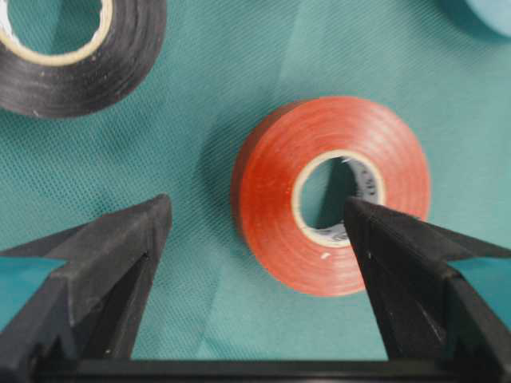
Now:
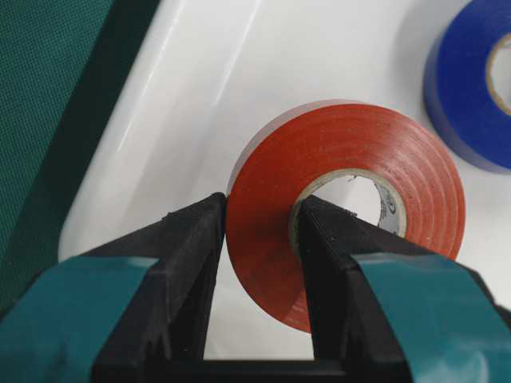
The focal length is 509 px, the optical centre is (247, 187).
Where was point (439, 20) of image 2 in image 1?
out of view
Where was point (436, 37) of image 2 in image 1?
out of view
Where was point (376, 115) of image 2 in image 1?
moved
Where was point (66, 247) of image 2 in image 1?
out of view
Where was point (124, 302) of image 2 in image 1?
on the gripper
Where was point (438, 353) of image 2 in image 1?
on the gripper
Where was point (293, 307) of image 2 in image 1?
moved
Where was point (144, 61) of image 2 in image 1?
out of view
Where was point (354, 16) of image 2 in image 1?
out of view
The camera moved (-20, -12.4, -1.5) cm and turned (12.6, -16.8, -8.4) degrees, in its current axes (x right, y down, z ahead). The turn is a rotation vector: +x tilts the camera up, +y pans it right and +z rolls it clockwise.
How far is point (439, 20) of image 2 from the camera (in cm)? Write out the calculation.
Same point in image 1: out of view, so can't triangulate
Estimated depth ~ 21.3 cm
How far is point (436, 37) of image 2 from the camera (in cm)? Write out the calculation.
Same point in image 1: out of view, so can't triangulate
Estimated depth ~ 21.3 cm
